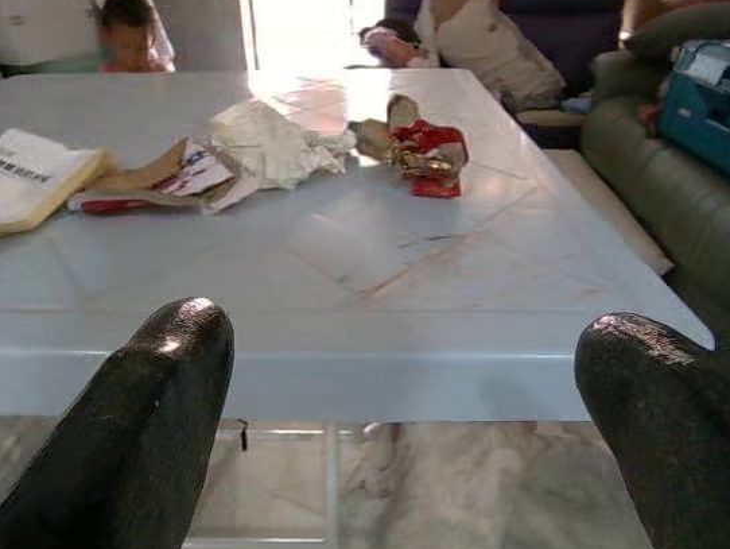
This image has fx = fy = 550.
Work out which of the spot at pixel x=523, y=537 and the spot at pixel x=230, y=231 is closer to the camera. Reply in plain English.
Comparing the spot at pixel x=523, y=537 and the spot at pixel x=230, y=231, the smaller distance from the camera belongs to the spot at pixel x=230, y=231.
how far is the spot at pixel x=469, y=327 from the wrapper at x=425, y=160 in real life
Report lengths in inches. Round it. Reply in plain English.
The straight-line distance between the wrapper at x=425, y=160 and the spot at pixel x=469, y=327 is 7 inches.
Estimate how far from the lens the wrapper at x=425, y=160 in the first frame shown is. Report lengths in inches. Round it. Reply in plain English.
Looking through the camera, the wrapper at x=425, y=160 in the first frame shown is about 16 inches away.
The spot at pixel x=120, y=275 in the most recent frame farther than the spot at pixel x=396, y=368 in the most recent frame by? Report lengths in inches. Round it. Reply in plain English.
The distance from the camera to the spot at pixel x=120, y=275 in the most recent frame exceeds that to the spot at pixel x=396, y=368 in the most recent frame by 3 inches.
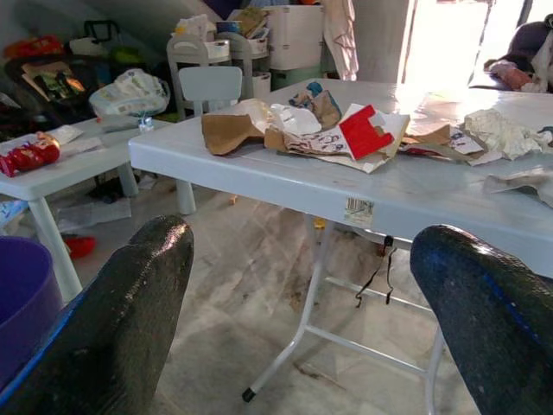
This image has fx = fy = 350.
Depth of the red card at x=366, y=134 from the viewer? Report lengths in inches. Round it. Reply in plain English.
In this image, the depth of the red card at x=366, y=134 is roughly 19 inches.
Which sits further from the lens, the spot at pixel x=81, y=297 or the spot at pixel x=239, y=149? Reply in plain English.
Of the two, the spot at pixel x=239, y=149 and the spot at pixel x=81, y=297, the farther is the spot at pixel x=239, y=149.
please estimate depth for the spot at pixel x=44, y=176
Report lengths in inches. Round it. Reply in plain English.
The spot at pixel x=44, y=176 is at a depth of 42 inches.
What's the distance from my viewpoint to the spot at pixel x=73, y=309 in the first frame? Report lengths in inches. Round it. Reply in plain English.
Seen from the camera, the spot at pixel x=73, y=309 in the first frame lies at a depth of 12 inches.
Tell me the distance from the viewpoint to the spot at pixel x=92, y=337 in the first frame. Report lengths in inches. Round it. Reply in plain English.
The camera is separated from the spot at pixel x=92, y=337 in the first frame by 11 inches.
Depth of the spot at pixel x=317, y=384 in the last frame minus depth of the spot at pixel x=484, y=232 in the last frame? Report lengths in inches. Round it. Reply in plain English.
The spot at pixel x=317, y=384 in the last frame sits deeper in the scene than the spot at pixel x=484, y=232 in the last frame, by 24 inches.
